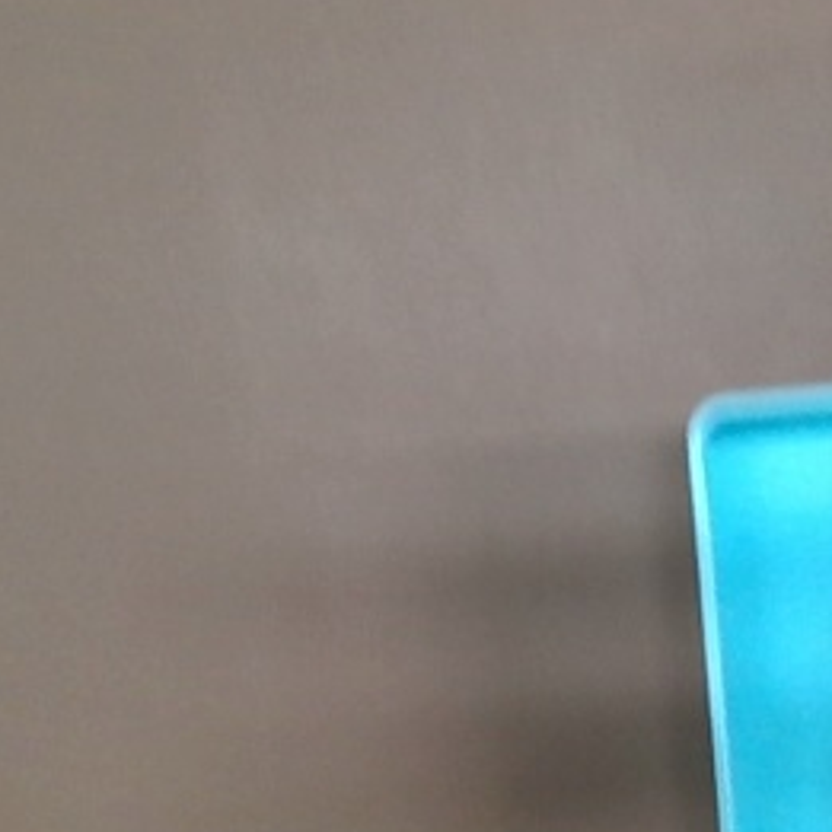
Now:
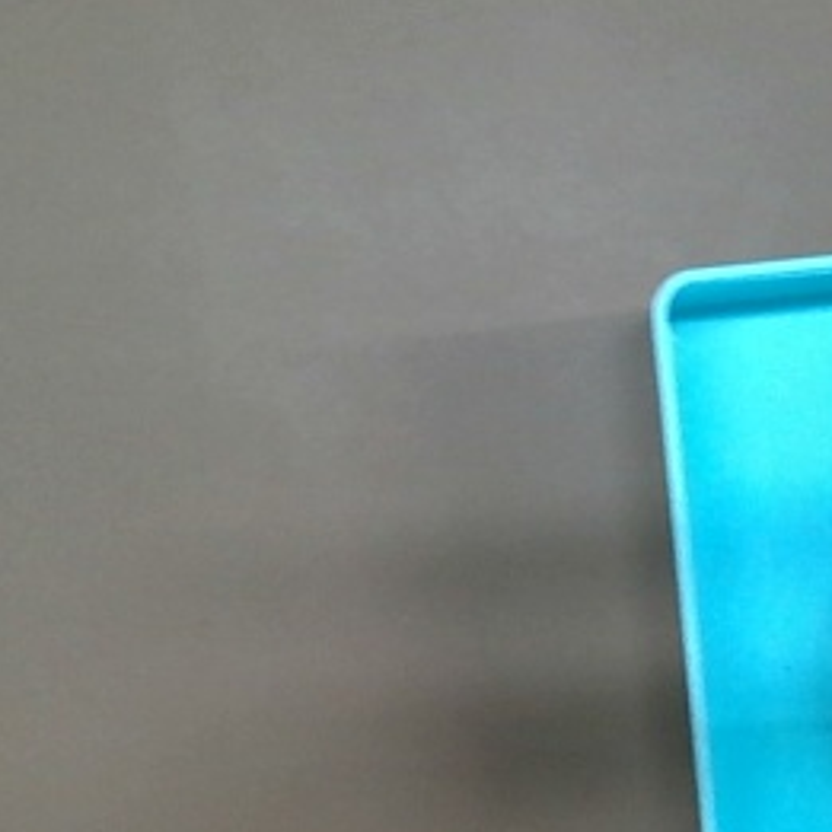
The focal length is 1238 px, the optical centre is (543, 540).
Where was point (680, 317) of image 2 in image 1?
[718, 437]
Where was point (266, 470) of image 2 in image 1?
[302, 577]
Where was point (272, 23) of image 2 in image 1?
[320, 141]
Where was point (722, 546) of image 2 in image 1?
[757, 665]
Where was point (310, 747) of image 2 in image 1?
out of view
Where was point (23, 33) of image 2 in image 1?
[78, 147]
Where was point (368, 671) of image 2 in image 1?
[399, 779]
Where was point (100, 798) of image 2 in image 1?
out of view
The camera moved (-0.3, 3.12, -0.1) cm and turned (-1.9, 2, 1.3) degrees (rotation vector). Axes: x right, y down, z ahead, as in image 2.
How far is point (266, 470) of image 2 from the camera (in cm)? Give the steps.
Match in image 1: (302, 577)
Lens distortion: small
With the camera's turn undone = (302, 577) rotated by (1.9, -2, -1.3) degrees = (257, 542)
Disparity in y = 542 - 470 = 72 px
Pixels from centre = 542 - 540 = 2 px
Depth = (focal length · move down - pixels from centre · move ahead) / disparity = (1238 · 3.12 - 2 · (-0.1)) / 72 = (3862.56 - (-0.2)) / 72 = 3862.76 / 72 = 53.6 cm
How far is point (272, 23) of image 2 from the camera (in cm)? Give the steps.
Match in image 1: (320, 141)
Lens distortion: small
With the camera's turn undone = (320, 141) rotated by (1.9, -2, -1.3) degrees = (263, 98)
Disparity in y = 98 - 23 = 75 px
Pixels from centre = 98 - 540 = -442 px
Depth = (focal length · move down - pixels from centre · move ahead) / disparity = (1238 · 3.12 - (-442) · (-0.1)) / 75 = (3862.56 - 44.2) / 75 = 3818.36 / 75 = 50.9 cm
